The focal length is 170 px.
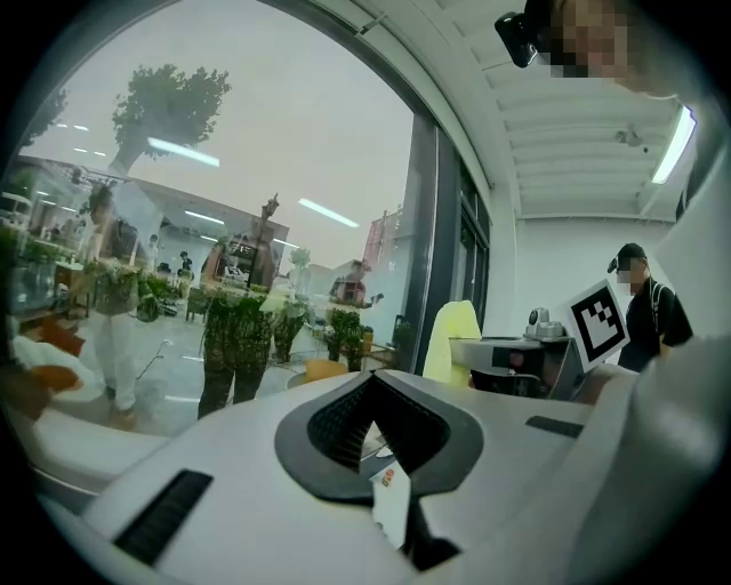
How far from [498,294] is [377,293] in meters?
1.276

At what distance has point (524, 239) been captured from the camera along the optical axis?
6.172 feet

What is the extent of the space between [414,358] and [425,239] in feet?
1.978

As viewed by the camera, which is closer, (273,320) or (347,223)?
(273,320)

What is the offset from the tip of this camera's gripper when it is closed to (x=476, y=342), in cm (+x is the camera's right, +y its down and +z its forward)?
(10.4, 0.3, 4.6)

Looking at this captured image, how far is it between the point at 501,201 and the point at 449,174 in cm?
102.5

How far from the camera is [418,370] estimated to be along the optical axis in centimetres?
76.6

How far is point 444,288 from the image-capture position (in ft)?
2.476

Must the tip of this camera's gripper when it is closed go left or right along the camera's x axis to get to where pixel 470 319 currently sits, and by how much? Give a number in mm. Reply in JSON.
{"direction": "right", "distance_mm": 112}

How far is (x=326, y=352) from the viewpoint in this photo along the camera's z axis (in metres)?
0.568

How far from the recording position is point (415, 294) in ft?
2.669

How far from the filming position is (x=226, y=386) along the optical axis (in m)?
0.358

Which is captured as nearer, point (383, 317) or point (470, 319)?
point (470, 319)

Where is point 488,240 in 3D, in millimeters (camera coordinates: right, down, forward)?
(1109, -439, 1368)

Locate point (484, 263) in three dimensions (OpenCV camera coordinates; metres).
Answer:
(1.065, -0.225, 1.384)

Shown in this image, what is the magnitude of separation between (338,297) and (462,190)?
0.934 m

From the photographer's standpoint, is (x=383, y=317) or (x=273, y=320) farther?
(x=383, y=317)

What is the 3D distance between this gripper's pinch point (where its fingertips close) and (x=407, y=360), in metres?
0.752

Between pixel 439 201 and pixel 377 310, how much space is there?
0.683 m

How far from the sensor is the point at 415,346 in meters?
0.788

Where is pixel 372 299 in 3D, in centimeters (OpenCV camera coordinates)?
(2.1, 4.9, 71.0)

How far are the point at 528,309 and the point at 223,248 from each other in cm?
292.1

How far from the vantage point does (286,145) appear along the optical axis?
44.7cm

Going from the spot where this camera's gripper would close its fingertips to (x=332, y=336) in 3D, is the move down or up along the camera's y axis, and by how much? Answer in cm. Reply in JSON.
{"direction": "down", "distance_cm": 11.8}

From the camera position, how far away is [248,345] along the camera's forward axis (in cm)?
40.2

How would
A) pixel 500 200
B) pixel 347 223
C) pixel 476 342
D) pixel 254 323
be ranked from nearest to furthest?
pixel 476 342 → pixel 254 323 → pixel 347 223 → pixel 500 200

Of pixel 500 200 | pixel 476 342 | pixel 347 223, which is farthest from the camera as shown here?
pixel 500 200
